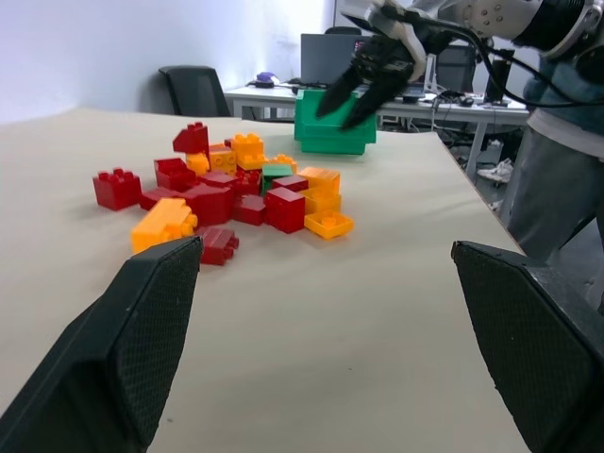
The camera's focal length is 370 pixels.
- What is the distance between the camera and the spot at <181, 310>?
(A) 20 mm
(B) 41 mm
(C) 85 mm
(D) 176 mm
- C
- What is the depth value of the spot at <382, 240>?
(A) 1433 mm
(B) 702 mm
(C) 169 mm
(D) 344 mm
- D
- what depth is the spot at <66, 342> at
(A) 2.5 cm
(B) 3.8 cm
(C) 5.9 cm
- C
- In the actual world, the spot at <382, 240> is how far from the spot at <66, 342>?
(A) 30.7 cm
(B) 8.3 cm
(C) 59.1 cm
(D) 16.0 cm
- A
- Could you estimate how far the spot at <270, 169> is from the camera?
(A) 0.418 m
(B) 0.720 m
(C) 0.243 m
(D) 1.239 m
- A
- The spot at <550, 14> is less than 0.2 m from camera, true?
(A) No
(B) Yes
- A
